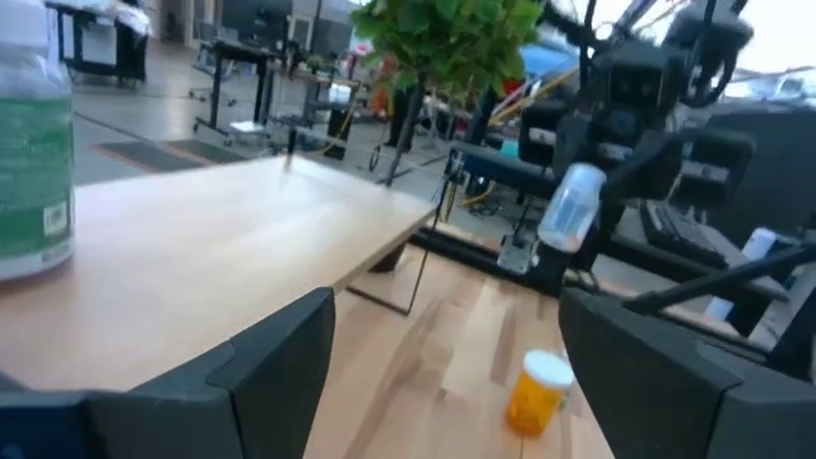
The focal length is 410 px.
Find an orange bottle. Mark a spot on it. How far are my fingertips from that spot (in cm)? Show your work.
Where the fingertips would meet: pixel (449, 305), depth ≈ 11.0 cm
Orange bottle: pixel (548, 376), depth ≈ 35.5 cm
Forward = object depth - fingertip depth = 35.5 - 11.0 = 24.5 cm
Right of the fingertips ≈ 10.8 cm
Down from the fingertips ≈ 10.5 cm
Straight-line distance = √(forward² + right² + down²) = √(24.5² + 10.8² + 10.5²) = 28.8 cm
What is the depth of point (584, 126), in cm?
35.6
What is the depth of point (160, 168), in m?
2.888
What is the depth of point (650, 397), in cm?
7.2
